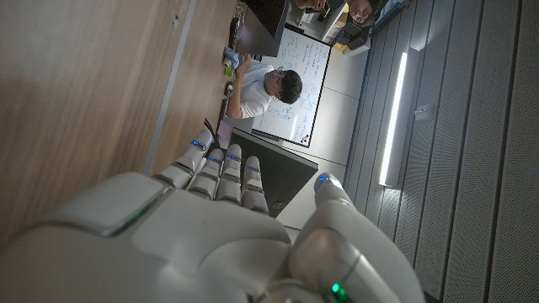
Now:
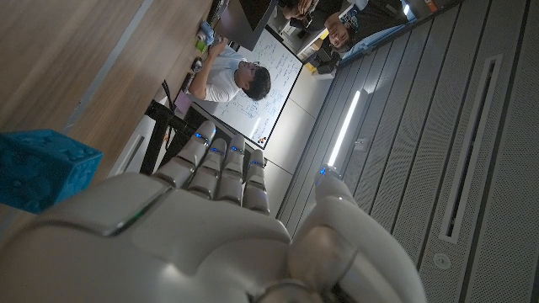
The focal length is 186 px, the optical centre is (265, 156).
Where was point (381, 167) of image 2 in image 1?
[460, 132]
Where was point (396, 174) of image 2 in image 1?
[484, 137]
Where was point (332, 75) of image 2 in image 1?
[366, 46]
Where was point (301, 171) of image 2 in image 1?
[355, 159]
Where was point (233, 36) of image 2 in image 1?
[255, 49]
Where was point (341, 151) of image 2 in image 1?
[399, 127]
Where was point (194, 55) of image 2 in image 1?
[224, 81]
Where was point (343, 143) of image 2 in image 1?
[399, 117]
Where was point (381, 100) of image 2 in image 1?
[438, 53]
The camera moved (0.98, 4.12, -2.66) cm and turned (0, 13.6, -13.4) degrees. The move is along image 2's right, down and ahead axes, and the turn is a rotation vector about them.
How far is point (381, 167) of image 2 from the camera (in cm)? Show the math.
In image 1: (460, 132)
Lens distortion: small
With the camera's turn undone = (460, 132) rotated by (0, -13.6, 13.4) degrees = (385, 169)
Parallax in x = 385 - 381 = 4 px, too small to triangulate
Depth by eye ~ 165.1 cm
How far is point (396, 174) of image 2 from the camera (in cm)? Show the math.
In image 1: (484, 137)
Lens distortion: small
With the camera's turn undone = (484, 137) rotated by (0, -13.6, 13.4) degrees = (399, 177)
Parallax in x = 399 - 396 = 3 px, too small to triangulate
Depth by eye ~ 151.9 cm
